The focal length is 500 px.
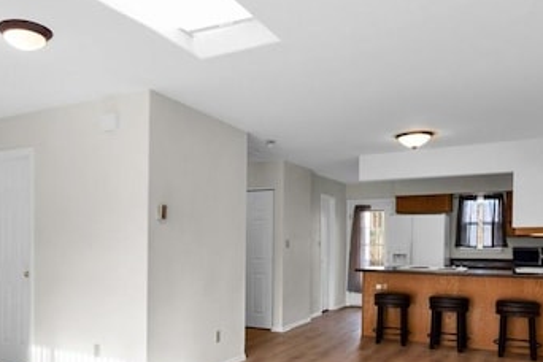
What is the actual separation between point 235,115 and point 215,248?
1.29m

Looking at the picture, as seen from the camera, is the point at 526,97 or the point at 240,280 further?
the point at 240,280

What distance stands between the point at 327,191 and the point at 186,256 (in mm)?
4967

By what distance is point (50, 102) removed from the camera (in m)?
4.37

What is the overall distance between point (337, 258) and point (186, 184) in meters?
5.43

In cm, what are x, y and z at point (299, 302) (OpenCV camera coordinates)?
(41, 186, 756)

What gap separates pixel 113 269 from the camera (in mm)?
4035

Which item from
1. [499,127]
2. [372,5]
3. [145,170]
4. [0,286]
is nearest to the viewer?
[372,5]

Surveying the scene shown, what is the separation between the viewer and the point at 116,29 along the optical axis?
2917 mm

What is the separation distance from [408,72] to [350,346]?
361 cm

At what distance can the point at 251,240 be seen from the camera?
732 cm

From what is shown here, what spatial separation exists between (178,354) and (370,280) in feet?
11.3

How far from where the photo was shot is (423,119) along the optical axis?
5.17 meters

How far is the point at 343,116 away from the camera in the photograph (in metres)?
4.96

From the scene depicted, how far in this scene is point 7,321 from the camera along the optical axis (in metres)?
4.68

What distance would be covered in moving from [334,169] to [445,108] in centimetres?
345

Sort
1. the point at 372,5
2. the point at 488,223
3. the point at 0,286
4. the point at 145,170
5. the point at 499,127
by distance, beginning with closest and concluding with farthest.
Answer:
the point at 372,5 < the point at 145,170 < the point at 0,286 < the point at 499,127 < the point at 488,223

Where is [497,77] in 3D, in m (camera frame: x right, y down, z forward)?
(1.61, -0.73, 3.95)

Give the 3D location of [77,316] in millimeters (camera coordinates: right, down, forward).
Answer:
(-1712, 1191, 4166)

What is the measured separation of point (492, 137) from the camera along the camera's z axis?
609 cm

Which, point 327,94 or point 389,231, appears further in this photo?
point 389,231

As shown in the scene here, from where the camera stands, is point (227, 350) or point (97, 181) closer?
point (97, 181)

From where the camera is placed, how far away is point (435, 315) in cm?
622
